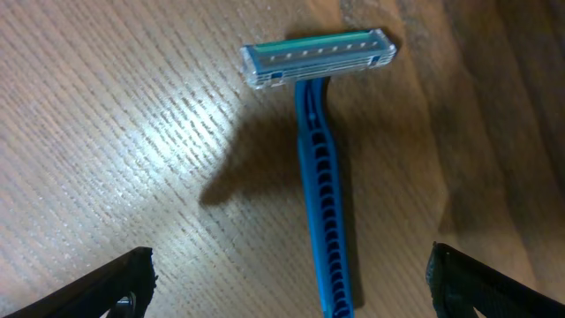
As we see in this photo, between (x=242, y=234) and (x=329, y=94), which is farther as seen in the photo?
(x=242, y=234)

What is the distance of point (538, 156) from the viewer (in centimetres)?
9.5

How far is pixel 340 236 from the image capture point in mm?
104

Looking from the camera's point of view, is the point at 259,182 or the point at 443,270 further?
the point at 259,182

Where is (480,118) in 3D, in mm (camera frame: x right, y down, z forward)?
(64, -13, 93)

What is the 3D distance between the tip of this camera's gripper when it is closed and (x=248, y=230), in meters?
0.025

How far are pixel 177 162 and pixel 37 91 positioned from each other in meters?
0.058

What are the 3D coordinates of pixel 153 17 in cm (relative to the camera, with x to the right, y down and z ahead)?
(-4.3, -4.7, 9.3)

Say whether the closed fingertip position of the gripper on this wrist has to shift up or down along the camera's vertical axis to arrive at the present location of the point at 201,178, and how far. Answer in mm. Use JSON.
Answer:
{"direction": "up", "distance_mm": 26}

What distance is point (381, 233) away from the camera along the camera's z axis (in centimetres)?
11.0

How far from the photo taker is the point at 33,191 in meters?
0.120

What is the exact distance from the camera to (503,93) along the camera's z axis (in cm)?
9.0

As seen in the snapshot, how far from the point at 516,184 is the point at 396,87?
0.055m

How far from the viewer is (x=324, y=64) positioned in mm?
78

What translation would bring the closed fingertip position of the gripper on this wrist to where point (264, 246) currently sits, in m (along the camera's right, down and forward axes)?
(-0.008, 0.002, 0.022)

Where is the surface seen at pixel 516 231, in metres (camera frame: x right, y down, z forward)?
(0.085, 0.026, 0.104)

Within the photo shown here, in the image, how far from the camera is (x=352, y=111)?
0.096m

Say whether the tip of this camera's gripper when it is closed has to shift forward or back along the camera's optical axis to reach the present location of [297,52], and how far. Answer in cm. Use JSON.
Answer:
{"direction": "back", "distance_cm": 1.9}

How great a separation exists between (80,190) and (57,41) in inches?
2.25

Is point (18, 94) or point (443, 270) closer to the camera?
point (443, 270)

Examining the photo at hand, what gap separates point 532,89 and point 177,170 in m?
0.123

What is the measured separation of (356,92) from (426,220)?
0.180 feet

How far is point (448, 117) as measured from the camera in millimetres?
94

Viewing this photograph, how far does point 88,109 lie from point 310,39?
8.5cm

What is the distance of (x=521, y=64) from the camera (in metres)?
0.087
